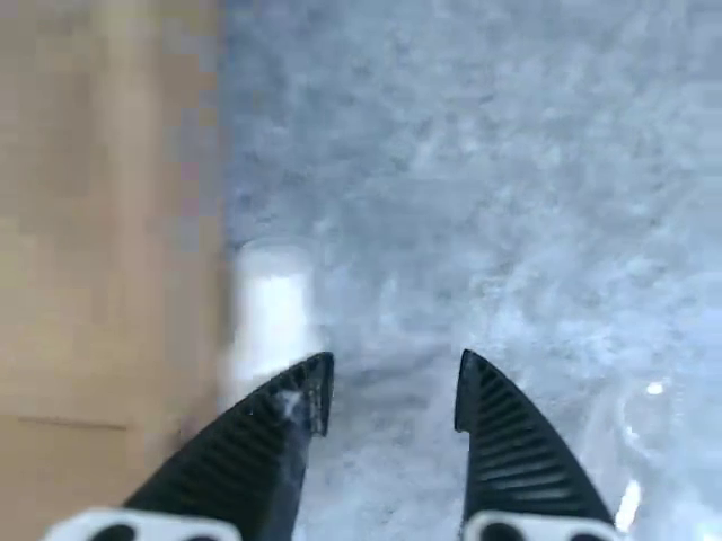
- The spot at pixel (271, 90) is how far from the camera? No need to be exact. Answer in a sentence.
- The camera is 9 cm from the spot at pixel (271, 90).
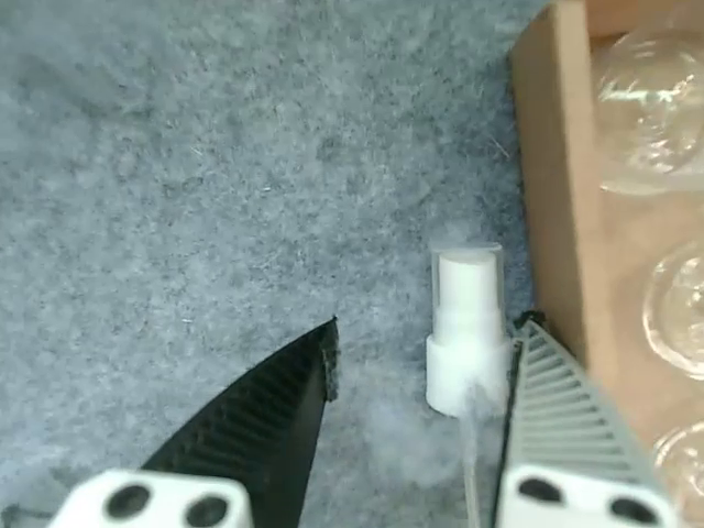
- The spot at pixel (675, 172) is how far from the camera? No need to be exact. Answer in a sentence.
- The camera is 12 cm from the spot at pixel (675, 172).
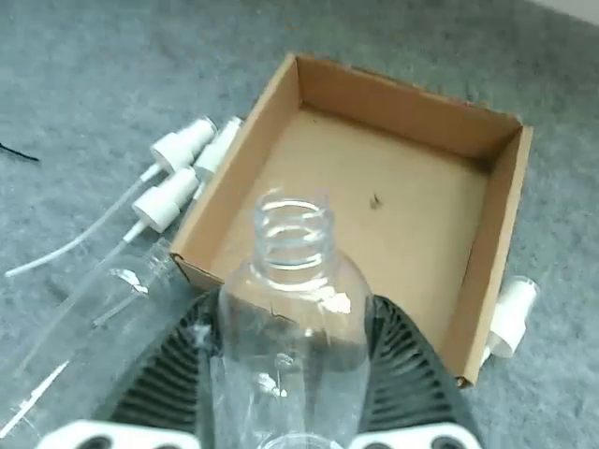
- The spot at pixel (429, 100) is how far from the camera? No need to be exact. Answer in a sentence.
- The camera is 26 cm from the spot at pixel (429, 100).
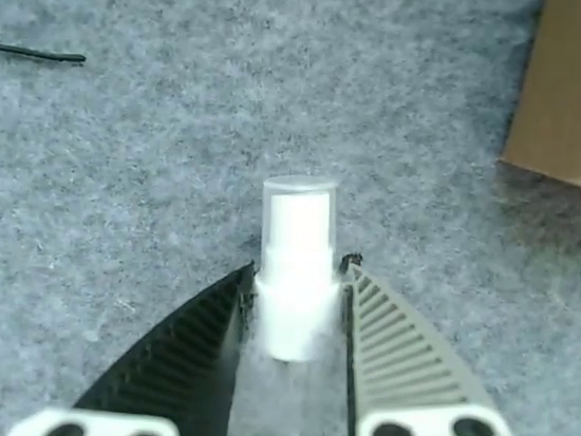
- The spot at pixel (547, 303) is how far from the camera? No need to be exact. Answer in a sentence.
- The camera is 14 cm from the spot at pixel (547, 303).
